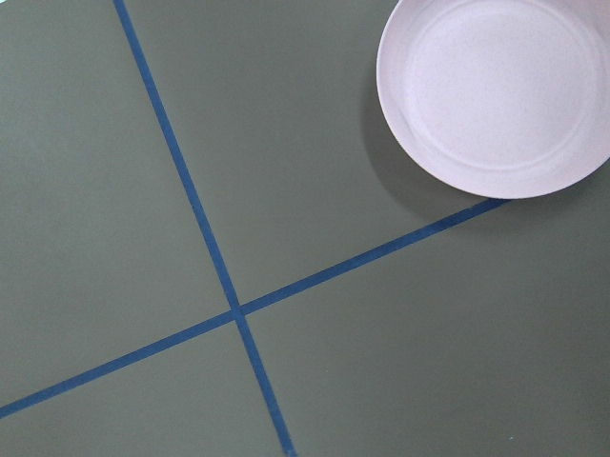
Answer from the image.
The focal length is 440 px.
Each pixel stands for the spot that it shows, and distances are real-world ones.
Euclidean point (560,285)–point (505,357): 82 mm
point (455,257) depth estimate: 406 mm
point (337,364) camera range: 407 mm
